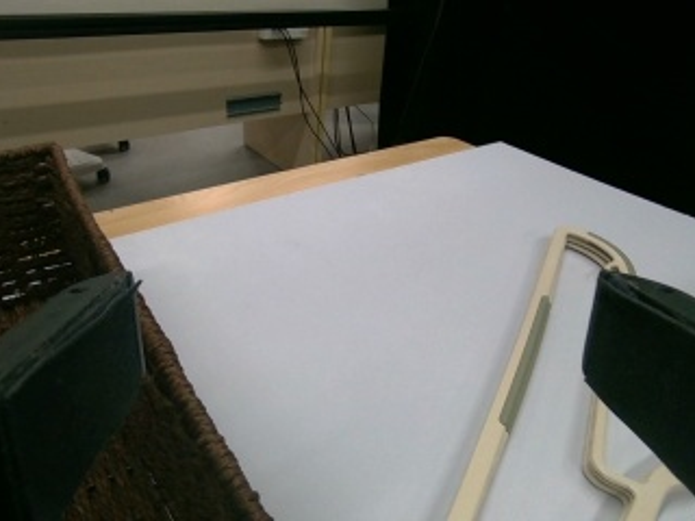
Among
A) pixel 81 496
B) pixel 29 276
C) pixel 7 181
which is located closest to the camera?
pixel 81 496

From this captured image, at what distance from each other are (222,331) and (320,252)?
0.134m

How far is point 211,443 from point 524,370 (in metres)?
0.266

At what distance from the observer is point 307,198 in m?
0.533

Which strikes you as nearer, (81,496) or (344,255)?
(81,496)

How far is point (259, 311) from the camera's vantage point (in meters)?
0.365

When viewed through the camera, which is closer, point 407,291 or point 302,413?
point 302,413

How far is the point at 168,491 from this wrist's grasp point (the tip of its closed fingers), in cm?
17.1

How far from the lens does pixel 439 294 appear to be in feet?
1.337

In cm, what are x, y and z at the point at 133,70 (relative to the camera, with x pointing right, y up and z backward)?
(-61.2, 54.4, -130.1)

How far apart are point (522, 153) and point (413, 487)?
0.585 metres

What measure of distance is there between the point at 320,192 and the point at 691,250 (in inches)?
15.62

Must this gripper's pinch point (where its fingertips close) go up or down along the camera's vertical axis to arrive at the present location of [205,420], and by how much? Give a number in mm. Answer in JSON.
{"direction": "down", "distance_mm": 40}

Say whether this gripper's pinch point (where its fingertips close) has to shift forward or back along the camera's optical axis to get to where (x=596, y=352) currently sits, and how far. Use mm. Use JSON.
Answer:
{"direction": "back", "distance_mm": 23}

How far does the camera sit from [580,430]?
304 mm

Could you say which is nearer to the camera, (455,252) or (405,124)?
(455,252)

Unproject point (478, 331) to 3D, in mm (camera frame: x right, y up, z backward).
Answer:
(101, -55, -373)

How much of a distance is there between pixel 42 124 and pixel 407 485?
1.396 meters

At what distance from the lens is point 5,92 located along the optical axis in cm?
114.2

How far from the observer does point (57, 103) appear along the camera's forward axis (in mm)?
1227

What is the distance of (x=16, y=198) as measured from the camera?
30.7 centimetres

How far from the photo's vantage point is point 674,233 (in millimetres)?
541

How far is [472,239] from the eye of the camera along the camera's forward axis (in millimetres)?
490

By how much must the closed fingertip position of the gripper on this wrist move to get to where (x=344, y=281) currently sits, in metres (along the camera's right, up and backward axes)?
(-0.005, -0.010, -0.296)

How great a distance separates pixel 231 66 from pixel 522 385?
1418 millimetres

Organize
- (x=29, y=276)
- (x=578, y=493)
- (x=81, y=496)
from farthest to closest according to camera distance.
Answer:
(x=29, y=276) → (x=578, y=493) → (x=81, y=496)

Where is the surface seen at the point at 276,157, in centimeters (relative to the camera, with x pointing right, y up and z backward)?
(-30.8, 44.7, -202.6)
